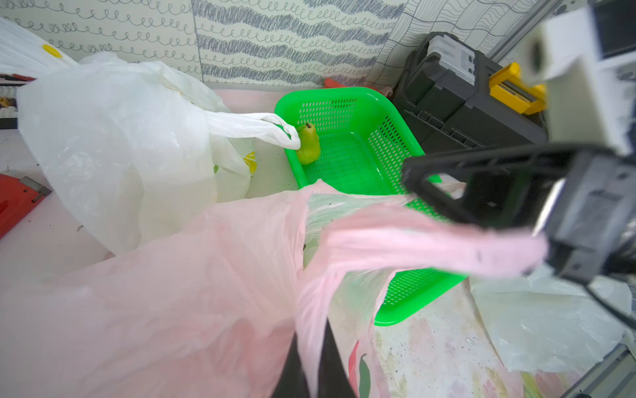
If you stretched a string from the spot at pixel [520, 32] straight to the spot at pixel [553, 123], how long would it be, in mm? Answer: Best guess: 713 mm.
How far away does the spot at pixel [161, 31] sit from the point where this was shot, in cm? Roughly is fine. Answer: The spot at pixel [161, 31] sits about 39 cm away.
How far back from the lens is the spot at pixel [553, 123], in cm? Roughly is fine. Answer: It's roughly 14 cm from the lens.
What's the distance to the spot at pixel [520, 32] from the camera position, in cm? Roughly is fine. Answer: It's about 60 cm away.
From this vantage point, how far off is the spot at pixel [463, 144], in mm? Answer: The depth is 484 mm.
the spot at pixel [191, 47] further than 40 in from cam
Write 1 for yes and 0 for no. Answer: 0
